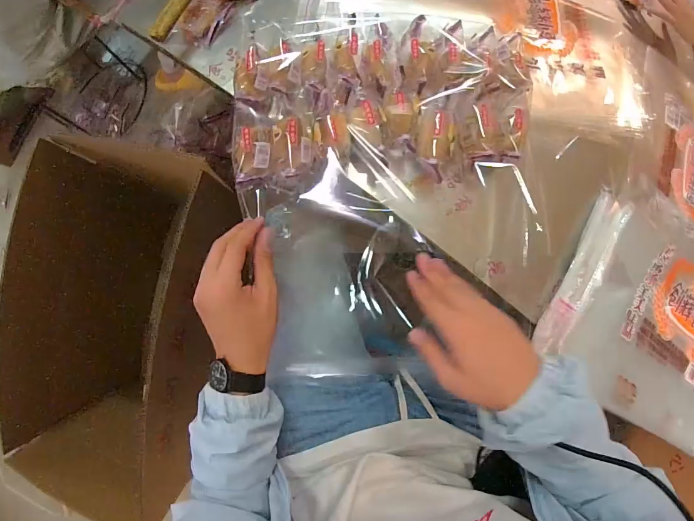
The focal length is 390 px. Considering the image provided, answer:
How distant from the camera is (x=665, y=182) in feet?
1.431

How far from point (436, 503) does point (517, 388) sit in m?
0.164

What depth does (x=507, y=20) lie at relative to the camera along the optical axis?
0.449 meters

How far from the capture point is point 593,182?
43.3 cm

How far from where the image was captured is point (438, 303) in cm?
33.5

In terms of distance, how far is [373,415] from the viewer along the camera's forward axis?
0.456m

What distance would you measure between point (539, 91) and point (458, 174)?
17.9 cm

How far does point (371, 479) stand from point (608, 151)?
0.530 m

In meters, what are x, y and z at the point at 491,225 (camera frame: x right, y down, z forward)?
(0.168, -0.043, 0.429)

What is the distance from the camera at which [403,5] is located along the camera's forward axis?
44.5 centimetres

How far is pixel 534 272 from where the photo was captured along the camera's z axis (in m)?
0.428

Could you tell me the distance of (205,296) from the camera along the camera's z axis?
0.343 m

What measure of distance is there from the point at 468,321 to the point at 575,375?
11.1 centimetres

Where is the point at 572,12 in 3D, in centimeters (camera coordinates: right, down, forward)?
(32.9, -41.0, 44.2)

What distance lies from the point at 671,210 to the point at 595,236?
19.6 cm

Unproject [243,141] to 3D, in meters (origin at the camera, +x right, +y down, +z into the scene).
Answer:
(-0.110, -0.123, 0.379)

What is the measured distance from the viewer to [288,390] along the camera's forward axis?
0.450 m
